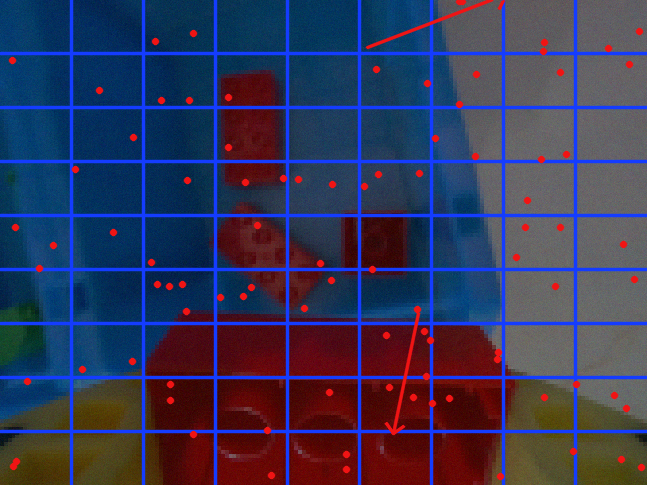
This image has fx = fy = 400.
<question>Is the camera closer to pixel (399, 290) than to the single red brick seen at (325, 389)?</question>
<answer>No.</answer>
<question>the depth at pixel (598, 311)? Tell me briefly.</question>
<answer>I'd estimate 223 mm.</answer>
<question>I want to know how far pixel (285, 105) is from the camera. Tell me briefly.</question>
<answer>About 243 mm from the camera.</answer>
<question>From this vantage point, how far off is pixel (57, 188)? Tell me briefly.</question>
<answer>It's about 146 mm away.</answer>
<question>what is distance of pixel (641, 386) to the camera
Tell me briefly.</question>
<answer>Depth: 221 mm.</answer>
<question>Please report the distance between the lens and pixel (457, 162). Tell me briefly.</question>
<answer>It's about 126 mm away.</answer>
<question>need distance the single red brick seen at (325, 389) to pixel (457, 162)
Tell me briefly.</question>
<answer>Just about 86 mm.</answer>
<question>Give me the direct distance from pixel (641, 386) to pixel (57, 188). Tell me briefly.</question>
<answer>Straight line: 305 mm.</answer>
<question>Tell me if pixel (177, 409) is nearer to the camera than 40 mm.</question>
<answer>No.</answer>
